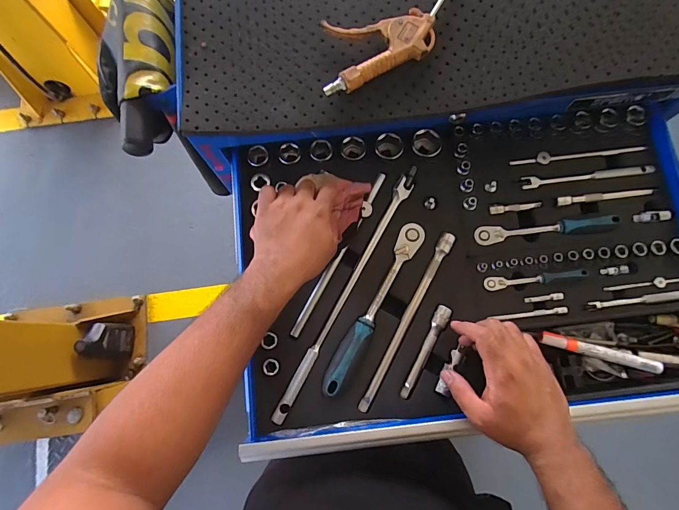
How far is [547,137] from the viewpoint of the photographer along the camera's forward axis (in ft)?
1.71

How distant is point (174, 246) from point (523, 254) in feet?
4.93

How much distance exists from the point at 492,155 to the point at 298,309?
34.4 cm

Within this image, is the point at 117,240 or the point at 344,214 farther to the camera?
the point at 117,240

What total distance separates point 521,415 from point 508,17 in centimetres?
46.8

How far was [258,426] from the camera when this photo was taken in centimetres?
44.0

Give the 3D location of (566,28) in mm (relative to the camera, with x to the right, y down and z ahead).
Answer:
(275, -274, 445)

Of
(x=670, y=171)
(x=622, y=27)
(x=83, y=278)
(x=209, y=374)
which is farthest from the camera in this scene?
(x=83, y=278)

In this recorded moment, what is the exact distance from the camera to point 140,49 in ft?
1.63

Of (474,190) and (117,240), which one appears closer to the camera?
(474,190)

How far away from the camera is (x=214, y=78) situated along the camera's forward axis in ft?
1.49

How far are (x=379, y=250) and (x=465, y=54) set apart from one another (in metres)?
0.27

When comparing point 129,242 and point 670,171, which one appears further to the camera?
point 129,242

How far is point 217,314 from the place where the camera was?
0.35 m

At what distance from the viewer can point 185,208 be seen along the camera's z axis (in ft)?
5.31

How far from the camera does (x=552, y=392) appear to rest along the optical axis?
0.38 meters

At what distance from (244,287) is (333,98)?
0.825ft

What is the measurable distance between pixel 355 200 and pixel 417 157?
11.0 cm

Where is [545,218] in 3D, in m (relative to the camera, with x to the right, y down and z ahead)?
(0.276, -0.049, 0.494)

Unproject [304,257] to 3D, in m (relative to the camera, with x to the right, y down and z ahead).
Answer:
(-0.039, 0.002, 0.407)

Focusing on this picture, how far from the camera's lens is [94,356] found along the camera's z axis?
1170 mm

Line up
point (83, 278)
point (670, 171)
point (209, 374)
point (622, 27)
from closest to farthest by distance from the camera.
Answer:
point (209, 374), point (622, 27), point (670, 171), point (83, 278)

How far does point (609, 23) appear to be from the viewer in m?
0.44
